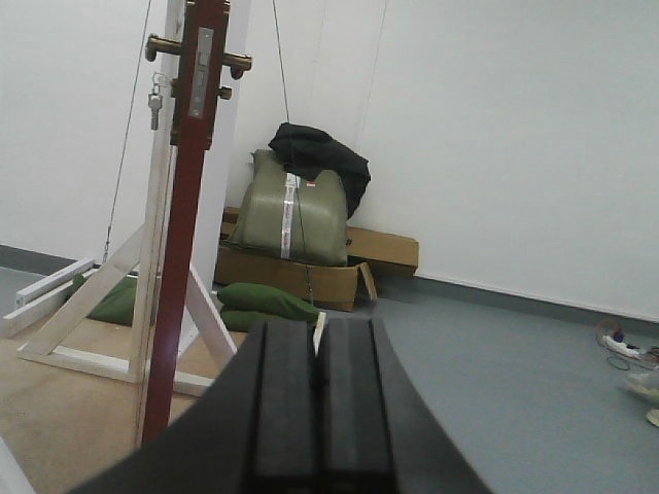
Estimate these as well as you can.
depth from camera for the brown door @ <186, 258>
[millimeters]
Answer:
914 millimeters.
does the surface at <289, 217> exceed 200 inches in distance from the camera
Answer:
No.
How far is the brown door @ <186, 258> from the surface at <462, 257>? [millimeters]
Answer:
2549 millimeters.
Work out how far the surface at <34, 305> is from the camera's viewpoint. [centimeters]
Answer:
201.6 centimeters.
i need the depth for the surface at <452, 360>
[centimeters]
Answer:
237.5 centimeters.
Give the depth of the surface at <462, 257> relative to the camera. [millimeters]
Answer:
3189 millimeters.
